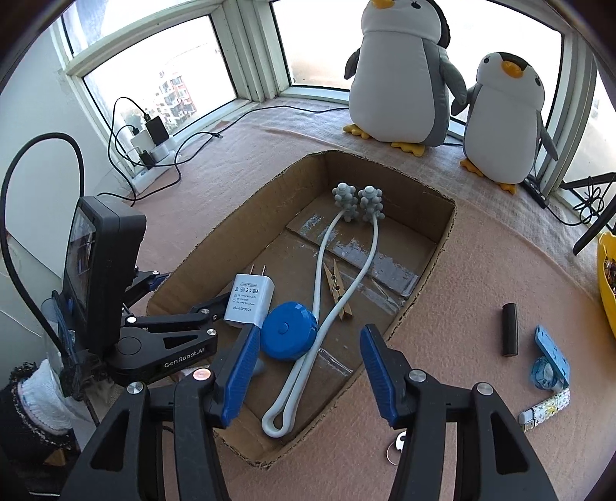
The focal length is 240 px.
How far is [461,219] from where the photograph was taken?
0.246 meters

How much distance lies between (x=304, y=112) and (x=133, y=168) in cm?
41.8

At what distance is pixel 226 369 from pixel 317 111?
21.59 inches

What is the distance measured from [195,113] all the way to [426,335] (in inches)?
27.45

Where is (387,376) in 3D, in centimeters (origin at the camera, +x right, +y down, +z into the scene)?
(2.8, 3.9, 7.7)

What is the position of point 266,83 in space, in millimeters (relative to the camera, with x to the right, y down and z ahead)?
(-117, -510, 505)

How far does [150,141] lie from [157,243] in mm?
287

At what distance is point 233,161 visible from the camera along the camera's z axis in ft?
1.267

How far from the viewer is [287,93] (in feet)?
1.724

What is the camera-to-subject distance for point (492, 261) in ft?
0.694

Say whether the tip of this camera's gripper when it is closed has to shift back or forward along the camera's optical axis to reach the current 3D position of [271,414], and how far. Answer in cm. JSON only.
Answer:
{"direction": "forward", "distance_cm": 2.9}

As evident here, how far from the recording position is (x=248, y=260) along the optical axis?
0.254 metres

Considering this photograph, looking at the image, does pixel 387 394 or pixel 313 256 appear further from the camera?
pixel 313 256

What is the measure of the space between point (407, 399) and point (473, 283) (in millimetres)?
195

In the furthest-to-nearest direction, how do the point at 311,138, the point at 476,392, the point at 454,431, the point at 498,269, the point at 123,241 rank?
the point at 311,138 → the point at 498,269 → the point at 454,431 → the point at 123,241 → the point at 476,392

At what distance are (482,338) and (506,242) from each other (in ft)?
0.435

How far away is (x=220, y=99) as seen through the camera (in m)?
0.517

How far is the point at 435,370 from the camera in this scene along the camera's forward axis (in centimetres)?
17.2

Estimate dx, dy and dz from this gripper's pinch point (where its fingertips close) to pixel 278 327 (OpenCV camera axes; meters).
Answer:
(-0.026, 0.012, 0.061)

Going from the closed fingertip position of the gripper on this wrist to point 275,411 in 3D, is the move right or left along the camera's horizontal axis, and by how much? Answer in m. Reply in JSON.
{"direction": "left", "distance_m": 0.028}

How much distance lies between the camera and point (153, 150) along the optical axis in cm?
39.9

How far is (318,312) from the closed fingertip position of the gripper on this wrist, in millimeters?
72

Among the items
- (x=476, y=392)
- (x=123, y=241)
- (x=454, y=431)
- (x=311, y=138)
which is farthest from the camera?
(x=311, y=138)

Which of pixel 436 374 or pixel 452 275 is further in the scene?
pixel 452 275

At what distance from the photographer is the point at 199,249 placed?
20.3 cm

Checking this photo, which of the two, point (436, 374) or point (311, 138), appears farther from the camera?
point (311, 138)

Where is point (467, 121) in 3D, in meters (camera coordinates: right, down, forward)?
(0.239, -0.221, 0.249)
